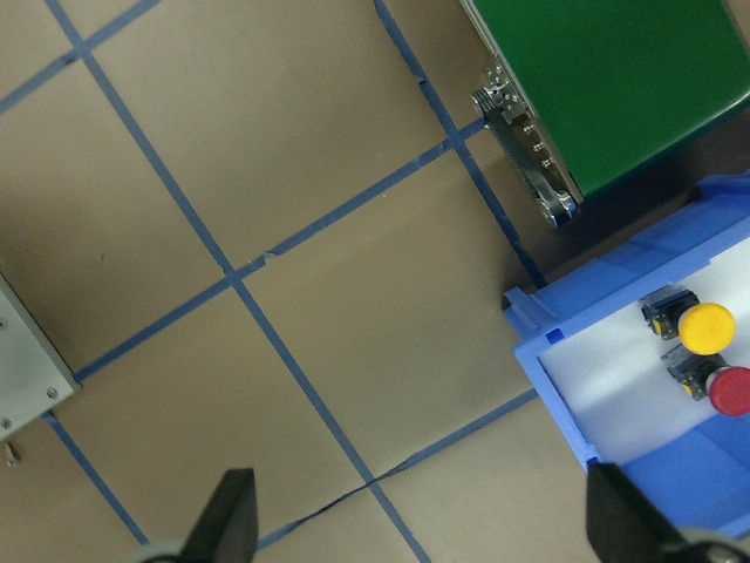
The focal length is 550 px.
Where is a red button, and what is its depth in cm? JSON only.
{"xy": [729, 389], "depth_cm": 39.4}
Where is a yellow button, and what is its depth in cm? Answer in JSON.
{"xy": [707, 327], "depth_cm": 38.8}
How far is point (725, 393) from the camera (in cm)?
39.5
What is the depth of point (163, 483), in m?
0.547
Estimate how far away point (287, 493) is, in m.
0.542
